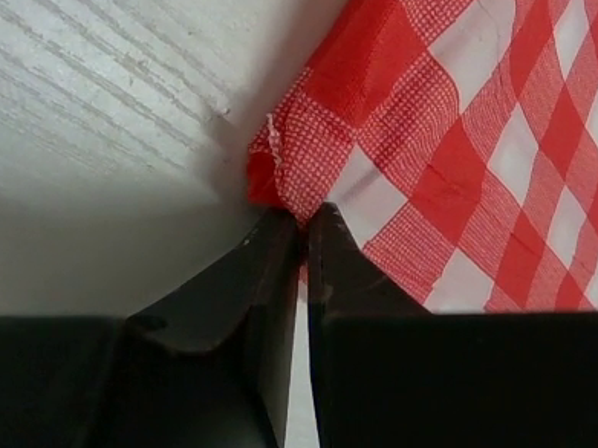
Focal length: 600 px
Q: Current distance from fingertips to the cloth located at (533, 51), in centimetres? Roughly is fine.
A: It measures 9 centimetres.
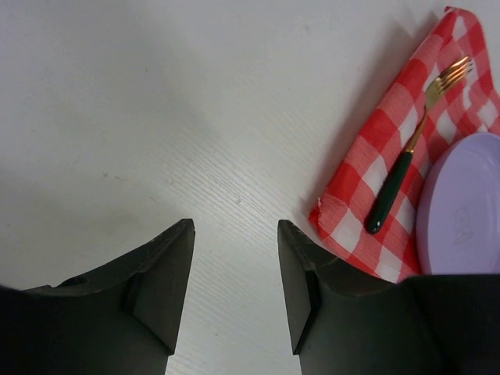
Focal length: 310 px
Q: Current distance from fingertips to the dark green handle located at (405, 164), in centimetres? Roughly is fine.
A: It measures 19 centimetres.
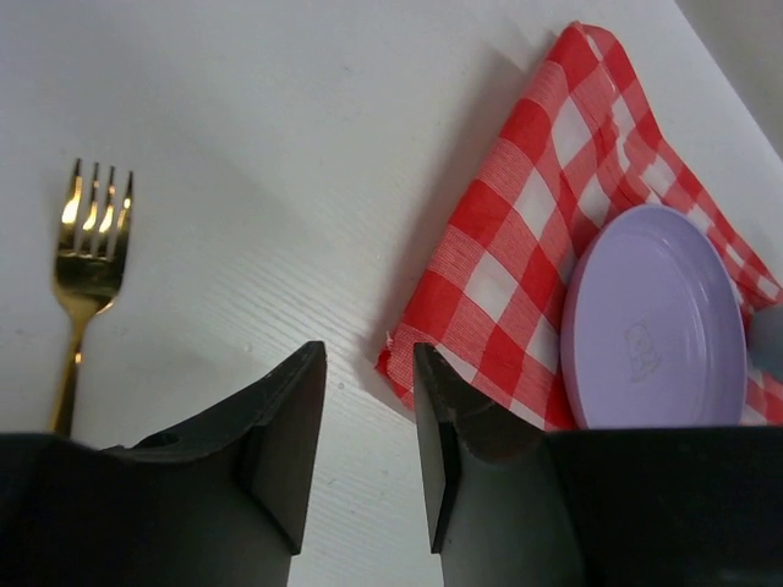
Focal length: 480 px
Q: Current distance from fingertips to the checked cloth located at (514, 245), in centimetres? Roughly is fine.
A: It measures 14 centimetres.
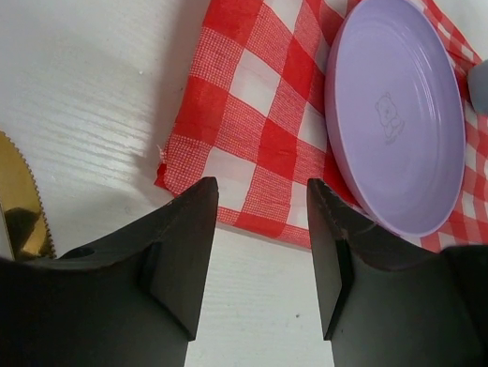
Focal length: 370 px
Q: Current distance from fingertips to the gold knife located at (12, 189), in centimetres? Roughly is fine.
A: It measures 10 centimetres.
